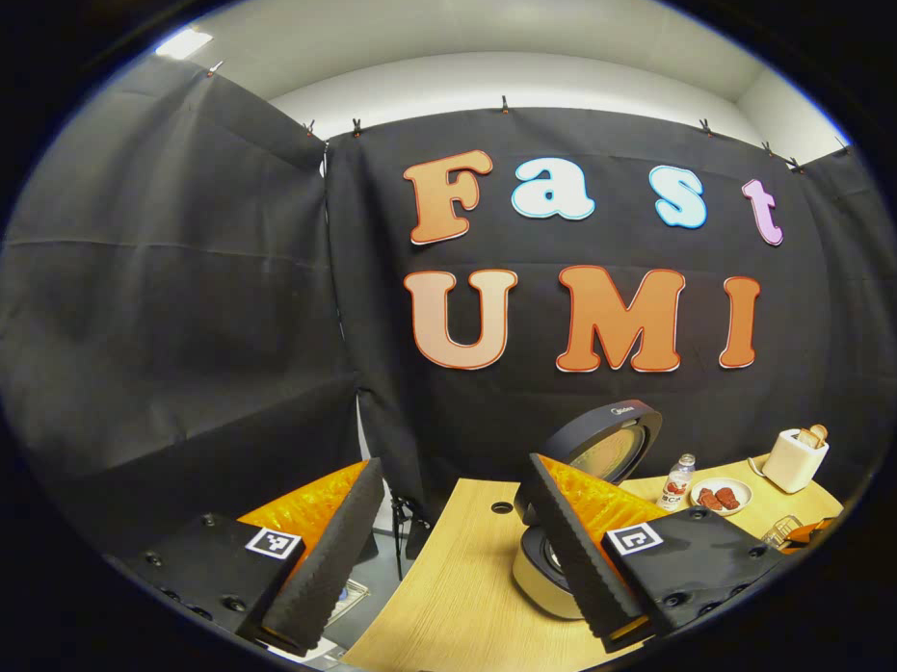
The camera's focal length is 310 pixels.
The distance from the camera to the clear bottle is 18 inches.
